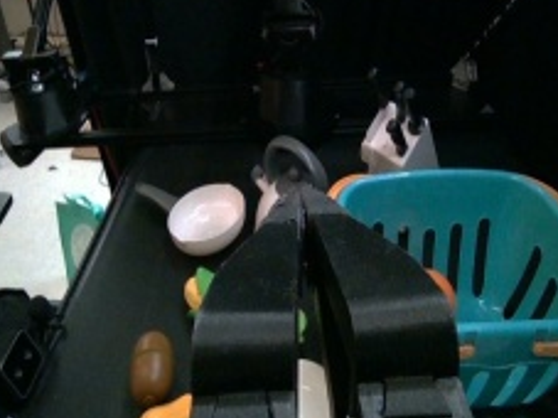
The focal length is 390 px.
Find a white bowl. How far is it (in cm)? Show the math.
Position in the image: (210, 220)
Edge pixels: (171, 237), (243, 201)
Size in pixels = √((243 - 171)² + (237 - 201)²) = 80 px
Physical size ≈ 11.5 cm
Distance from the camera = focal length × physical size / size in pixels = 390 × 11.5 / 80 = 56.1 cm
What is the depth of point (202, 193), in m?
0.641
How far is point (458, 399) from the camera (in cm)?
7.1
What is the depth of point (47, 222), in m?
1.703
